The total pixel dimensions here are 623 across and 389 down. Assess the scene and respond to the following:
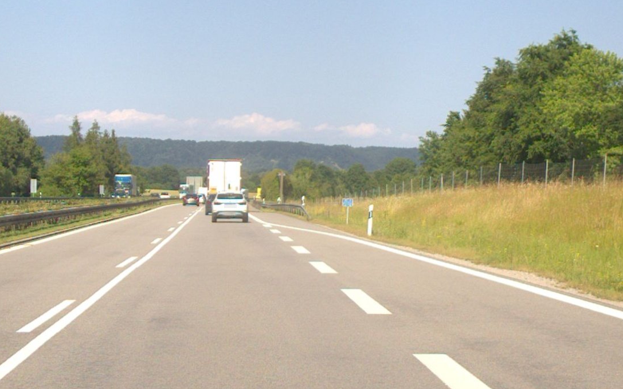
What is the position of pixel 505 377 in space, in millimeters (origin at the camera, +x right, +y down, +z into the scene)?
(1561, 1460, 15855)

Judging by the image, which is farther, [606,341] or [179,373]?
[606,341]

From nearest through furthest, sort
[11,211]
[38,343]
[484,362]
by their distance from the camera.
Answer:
[484,362] → [38,343] → [11,211]

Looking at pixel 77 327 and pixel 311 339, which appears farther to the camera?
pixel 77 327

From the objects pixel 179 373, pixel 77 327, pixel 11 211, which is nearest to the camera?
pixel 179 373

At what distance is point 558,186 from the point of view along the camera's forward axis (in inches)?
2639

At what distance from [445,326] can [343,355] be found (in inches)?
153

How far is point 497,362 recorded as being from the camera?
17.4 metres

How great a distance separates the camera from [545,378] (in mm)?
15984

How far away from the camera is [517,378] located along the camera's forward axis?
1597 centimetres

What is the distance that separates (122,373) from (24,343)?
3365mm

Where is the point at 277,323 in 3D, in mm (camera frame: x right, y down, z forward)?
(-385, 1442, 22028)

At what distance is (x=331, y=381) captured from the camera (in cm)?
1558

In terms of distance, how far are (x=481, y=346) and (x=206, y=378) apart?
414 cm

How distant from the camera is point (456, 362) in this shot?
56.6ft

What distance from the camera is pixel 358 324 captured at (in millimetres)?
21957

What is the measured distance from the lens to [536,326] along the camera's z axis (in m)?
22.1

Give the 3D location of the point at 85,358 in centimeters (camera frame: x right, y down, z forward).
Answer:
(-201, 145, 1737)

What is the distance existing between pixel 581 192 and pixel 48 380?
4887cm

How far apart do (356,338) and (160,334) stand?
203 cm

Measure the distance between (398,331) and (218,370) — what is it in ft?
15.9

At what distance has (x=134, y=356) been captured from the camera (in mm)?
17618
